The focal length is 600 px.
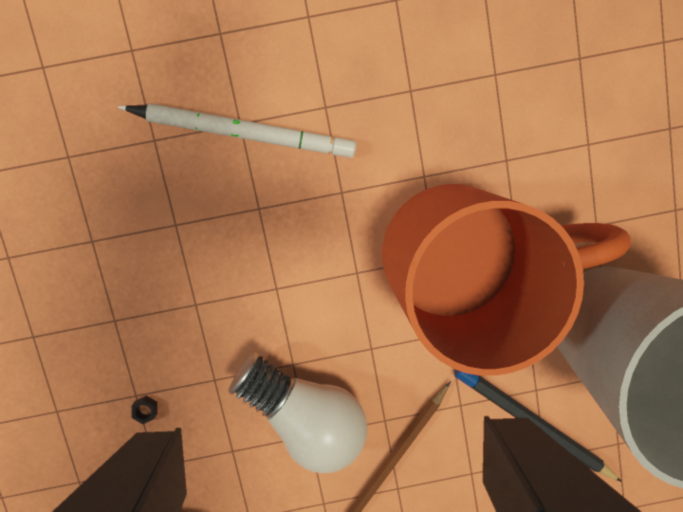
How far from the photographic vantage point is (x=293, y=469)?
354mm

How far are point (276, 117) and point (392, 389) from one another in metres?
0.167

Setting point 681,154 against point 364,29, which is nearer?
point 364,29

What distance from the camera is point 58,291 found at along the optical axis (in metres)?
0.325

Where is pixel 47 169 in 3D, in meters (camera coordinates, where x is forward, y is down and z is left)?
(0.312, -0.045, 0.153)

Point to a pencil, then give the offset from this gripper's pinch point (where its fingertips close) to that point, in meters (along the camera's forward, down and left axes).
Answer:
[398, 450], offset (0.226, 0.073, -0.035)

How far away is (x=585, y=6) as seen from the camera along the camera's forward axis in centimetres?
31.0

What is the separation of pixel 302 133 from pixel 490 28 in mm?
112

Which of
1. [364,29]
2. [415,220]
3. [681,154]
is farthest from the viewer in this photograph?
[681,154]

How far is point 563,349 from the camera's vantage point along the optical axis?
0.321m

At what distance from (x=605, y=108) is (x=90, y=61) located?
10.63 inches

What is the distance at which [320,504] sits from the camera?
14.17 inches

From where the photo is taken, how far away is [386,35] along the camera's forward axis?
0.307m

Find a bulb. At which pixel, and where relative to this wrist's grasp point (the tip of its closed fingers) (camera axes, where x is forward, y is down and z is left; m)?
(304,415), offset (0.184, 0.041, 0.017)

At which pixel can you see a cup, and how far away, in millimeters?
[615,352], 254 millimeters

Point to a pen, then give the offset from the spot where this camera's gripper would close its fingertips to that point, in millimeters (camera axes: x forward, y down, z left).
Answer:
[243,129], offset (182, -105, 48)

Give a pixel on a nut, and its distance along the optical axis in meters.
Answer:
[140,415], 0.339 meters

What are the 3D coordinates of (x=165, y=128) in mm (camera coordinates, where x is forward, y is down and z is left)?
(311, -66, 91)

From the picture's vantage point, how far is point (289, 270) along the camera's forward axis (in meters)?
0.330

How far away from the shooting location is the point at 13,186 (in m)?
0.313

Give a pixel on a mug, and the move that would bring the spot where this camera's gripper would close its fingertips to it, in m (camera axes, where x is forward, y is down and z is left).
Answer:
(489,276), offset (0.210, -0.029, -0.084)

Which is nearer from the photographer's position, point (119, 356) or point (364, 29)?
point (364, 29)

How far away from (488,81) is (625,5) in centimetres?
8.0
